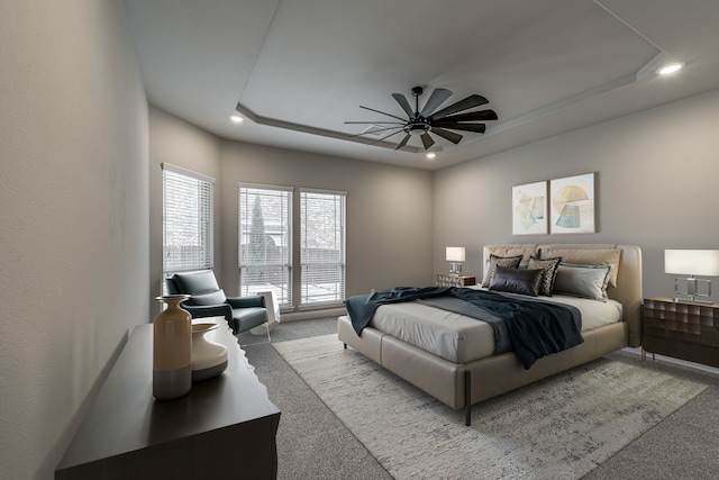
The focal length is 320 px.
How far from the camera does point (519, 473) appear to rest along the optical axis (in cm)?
188

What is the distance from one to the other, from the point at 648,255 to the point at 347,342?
3716mm

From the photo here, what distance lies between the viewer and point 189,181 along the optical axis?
14.2ft

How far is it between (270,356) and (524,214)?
168 inches

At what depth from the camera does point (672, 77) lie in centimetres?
310

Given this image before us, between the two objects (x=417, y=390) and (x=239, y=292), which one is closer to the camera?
(x=417, y=390)

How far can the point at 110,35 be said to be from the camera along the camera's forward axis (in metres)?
1.74

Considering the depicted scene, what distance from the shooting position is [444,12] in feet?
7.86

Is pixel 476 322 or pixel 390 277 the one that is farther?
pixel 390 277

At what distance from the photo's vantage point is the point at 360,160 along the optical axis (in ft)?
20.1

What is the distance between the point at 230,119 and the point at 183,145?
0.69 m

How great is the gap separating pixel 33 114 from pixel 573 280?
4662 mm

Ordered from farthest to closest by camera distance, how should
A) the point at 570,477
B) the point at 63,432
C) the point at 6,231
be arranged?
the point at 570,477 → the point at 63,432 → the point at 6,231

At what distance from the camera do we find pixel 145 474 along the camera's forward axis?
852 millimetres

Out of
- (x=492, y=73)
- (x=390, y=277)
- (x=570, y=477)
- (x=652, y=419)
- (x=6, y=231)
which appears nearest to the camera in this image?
(x=6, y=231)

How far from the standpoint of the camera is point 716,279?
132 inches

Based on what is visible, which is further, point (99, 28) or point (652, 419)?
point (652, 419)

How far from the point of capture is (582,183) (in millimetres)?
4398

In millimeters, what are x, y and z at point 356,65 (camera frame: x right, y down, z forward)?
(-27, -1687, 3117)

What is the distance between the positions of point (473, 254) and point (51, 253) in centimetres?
586

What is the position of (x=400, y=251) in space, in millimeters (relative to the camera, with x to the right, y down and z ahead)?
(836, 229, 6559)

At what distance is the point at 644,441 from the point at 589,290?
1.92 metres

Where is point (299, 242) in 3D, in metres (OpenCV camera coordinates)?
(-1.03, 0.04, 5.54)
